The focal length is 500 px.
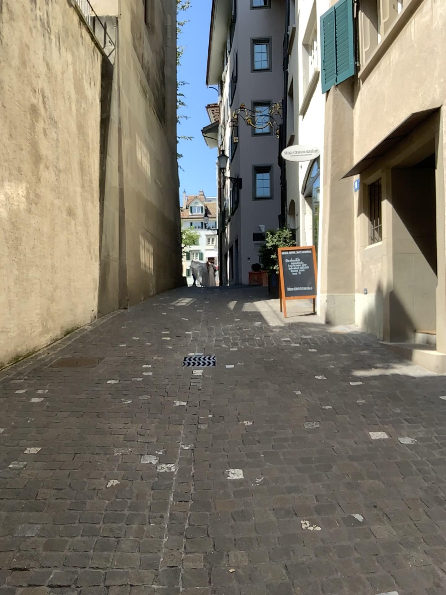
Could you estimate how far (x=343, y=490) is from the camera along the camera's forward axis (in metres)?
2.61

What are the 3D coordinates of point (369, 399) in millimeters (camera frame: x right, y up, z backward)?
(1145, -819, -3938)

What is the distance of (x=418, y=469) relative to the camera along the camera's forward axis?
9.21ft

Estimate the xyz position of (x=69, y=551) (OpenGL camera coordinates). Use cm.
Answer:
(-66, -110, -215)

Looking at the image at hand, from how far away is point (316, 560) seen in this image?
2.08 meters

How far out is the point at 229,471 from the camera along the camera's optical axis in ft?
9.41

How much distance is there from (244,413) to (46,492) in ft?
5.21

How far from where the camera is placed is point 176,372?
488 centimetres

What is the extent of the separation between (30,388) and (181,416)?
58.0 inches

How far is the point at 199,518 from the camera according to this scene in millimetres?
2410

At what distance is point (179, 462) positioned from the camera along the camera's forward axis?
2990mm

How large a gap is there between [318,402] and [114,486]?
6.08 ft

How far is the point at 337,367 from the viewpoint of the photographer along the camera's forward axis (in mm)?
4891

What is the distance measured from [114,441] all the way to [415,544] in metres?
1.90

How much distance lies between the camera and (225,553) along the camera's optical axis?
2.15 meters

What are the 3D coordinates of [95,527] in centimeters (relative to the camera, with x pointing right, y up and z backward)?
(-60, -107, -231)
